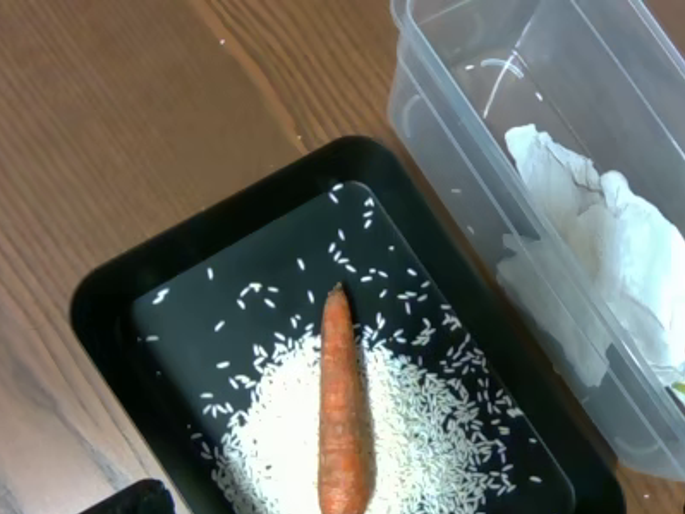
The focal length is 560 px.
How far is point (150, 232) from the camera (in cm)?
31.6
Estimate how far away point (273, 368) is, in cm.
31.6
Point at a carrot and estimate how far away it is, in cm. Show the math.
Pixel: (342, 440)
Opposite edges: (320, 404), (364, 404)
Size in the image = 364 - 320 = 44 px
Actual size ≈ 2.4 cm
Distance = focal length * actual size / size in the image = 560 * 2.4 / 44 = 30.5 cm
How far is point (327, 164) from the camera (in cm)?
31.9
